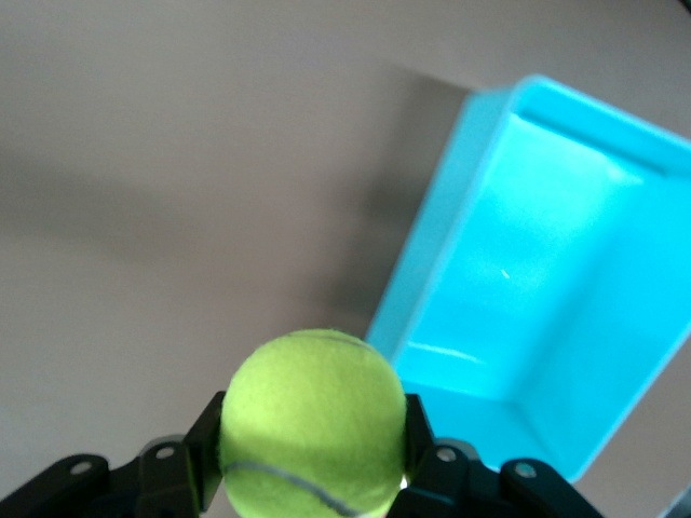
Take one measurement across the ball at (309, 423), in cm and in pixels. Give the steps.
Real span ≈ 5.8 cm
Edges: (220, 423), (404, 423)
Span in pixels = 404 - 220 = 184 px
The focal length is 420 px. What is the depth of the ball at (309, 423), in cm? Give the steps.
Distance from the camera = focal length * real span / span in pixels = 420 * 5.8 / 184 = 13.2 cm
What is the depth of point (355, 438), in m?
0.12
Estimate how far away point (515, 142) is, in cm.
38.0
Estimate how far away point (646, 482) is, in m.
0.60
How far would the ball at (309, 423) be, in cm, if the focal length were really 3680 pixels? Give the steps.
Distance from the camera = focal length * real span / span in pixels = 3680 * 5.8 / 184 = 116.0 cm
